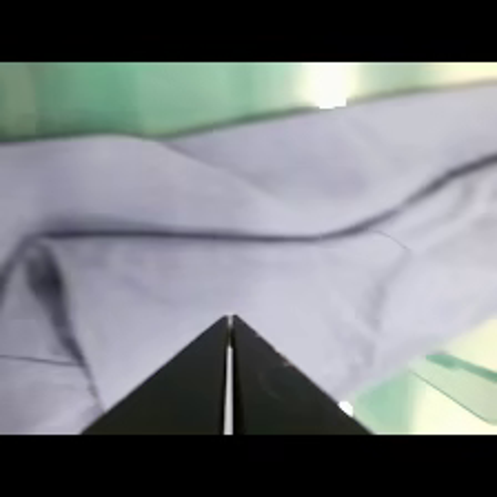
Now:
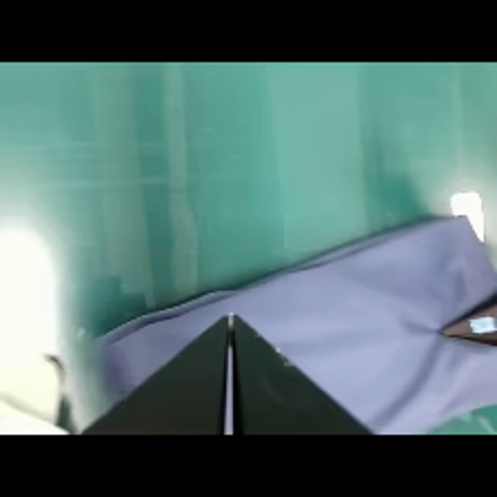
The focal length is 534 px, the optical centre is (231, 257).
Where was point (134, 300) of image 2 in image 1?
out of view
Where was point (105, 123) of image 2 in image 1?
out of view
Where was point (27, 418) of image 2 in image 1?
out of view
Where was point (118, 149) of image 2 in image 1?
out of view
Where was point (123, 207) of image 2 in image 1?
out of view
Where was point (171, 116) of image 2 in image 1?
out of view
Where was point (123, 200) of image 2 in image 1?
out of view
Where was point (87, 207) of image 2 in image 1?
out of view
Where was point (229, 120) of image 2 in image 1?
out of view
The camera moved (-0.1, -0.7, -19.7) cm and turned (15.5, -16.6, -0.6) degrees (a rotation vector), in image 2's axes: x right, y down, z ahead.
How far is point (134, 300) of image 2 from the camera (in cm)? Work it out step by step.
Match in image 1: out of view, so can't triangulate
Depth by eye ≈ 44.6 cm
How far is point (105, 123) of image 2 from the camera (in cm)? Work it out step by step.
Match in image 1: out of view, so can't triangulate
Depth by eye ≈ 45.5 cm
